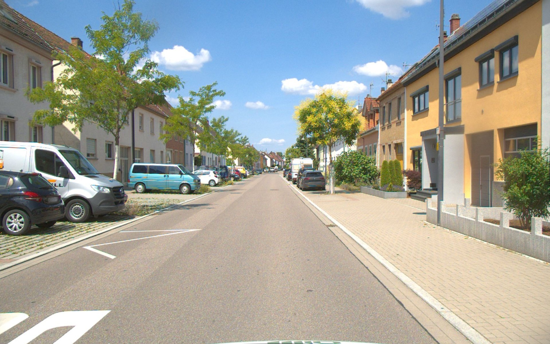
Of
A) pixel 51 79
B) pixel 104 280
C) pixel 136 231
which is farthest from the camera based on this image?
pixel 51 79

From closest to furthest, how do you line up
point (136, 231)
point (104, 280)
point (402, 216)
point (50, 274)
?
1. point (104, 280)
2. point (50, 274)
3. point (136, 231)
4. point (402, 216)

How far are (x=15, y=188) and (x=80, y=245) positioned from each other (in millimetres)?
2281

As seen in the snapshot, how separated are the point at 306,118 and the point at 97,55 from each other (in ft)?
48.5

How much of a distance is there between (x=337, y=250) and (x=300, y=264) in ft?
5.15

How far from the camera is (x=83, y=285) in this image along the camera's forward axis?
645 centimetres

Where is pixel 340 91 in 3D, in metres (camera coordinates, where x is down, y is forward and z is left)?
(-4.44, 27.64, -3.63)

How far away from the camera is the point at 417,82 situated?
27043 mm

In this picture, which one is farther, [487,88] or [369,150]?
[369,150]

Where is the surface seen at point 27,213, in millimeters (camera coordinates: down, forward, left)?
(983, 10901, 5952)

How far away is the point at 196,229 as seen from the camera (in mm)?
12598

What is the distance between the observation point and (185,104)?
108 ft

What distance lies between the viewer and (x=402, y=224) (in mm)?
12536

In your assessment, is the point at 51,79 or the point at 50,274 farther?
the point at 51,79

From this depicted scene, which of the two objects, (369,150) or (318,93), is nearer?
(318,93)

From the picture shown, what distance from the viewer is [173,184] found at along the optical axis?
29968mm

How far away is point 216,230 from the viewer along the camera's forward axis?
1219 centimetres

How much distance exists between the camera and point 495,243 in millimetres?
9111

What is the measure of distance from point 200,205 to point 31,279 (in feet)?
45.3

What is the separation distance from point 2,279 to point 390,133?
29553 mm

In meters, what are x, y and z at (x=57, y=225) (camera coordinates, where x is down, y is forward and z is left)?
(1.42, 12.36, 5.93)

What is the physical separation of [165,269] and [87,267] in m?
1.50

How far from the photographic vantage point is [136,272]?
7.22m
